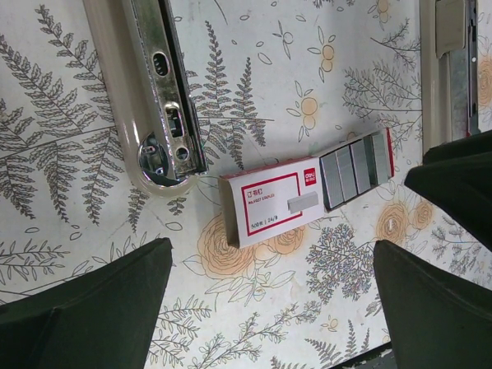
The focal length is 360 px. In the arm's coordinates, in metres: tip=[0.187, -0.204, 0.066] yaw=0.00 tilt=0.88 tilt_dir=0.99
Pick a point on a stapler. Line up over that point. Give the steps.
Stapler: pixel (132, 24)
Where the gripper would land: (225, 224)
Offset right in the picture ≈ -0.044 m
Offset up in the picture ≈ 0.089 m
Picture right, in the arm's axes = (cos(yaw), sin(yaw)) = (cos(0.00), sin(0.00)) = (1.000, 0.000)
Picture up, in the arm's axes = (-sin(yaw), cos(yaw)) = (0.000, 1.000)
Move = offset right × picture right + offset up × picture up = -0.044 × (1.000, 0.000) + 0.089 × (0.000, 1.000) = (-0.044, 0.089) m
Target = tip + move = (0.187, -0.204) + (-0.044, 0.089) = (0.143, -0.115) m
Length of the move = √((-0.044)² + 0.089²) = 0.099 m
Lined up before the move (within 0.02 m)? 0.099 ≥ 0.02, so no
